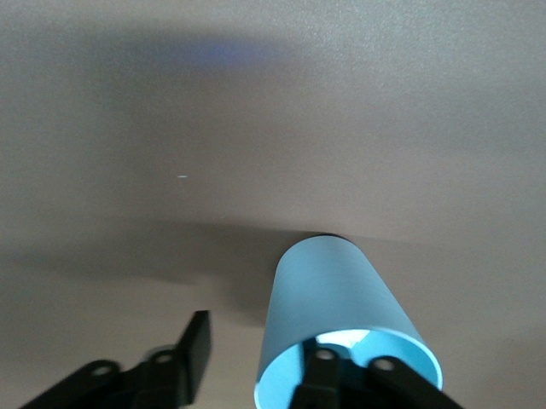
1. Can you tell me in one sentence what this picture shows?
A light blue, cup-like object sits on a plain greyish surface, with black gripper fingers reaching in from the bottom edge.
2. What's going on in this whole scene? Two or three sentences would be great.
A robot-style gripper with two black fingers is near a light blue, tapered cup-shaped object, and one finger overlaps its open end. The surface behind is plain and greyish-beige, with soft shadows across it. There is also a faint bluish patch near the top and a tiny pale mark on the surface.
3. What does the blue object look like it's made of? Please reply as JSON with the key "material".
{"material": "probably plastic"}
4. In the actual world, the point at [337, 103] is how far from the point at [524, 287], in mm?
175
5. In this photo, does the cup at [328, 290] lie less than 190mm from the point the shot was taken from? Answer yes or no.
yes
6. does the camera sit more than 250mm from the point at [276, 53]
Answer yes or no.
no
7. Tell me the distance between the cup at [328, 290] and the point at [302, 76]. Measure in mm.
100
